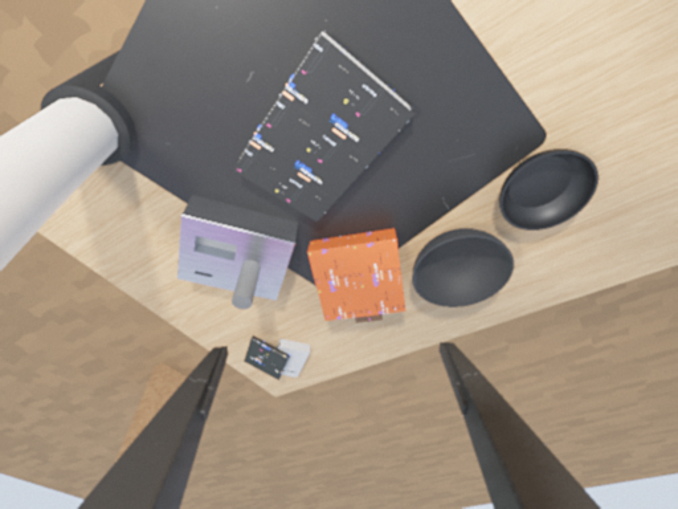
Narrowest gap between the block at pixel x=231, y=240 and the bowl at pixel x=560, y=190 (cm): 26 centimetres
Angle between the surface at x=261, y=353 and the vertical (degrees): 71 deg
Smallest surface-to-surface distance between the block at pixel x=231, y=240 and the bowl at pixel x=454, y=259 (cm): 16 centimetres
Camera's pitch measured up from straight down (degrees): 41 deg
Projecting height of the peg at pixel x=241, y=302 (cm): 6 centimetres
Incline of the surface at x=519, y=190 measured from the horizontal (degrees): 0 deg
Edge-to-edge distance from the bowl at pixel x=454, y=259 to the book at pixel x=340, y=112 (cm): 13 centimetres
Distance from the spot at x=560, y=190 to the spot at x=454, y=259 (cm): 16 centimetres
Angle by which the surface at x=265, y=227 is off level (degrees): 90 deg
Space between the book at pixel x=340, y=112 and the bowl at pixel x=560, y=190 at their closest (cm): 14 centimetres
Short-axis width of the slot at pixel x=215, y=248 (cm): 3 centimetres
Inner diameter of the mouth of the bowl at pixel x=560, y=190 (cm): 10 centimetres
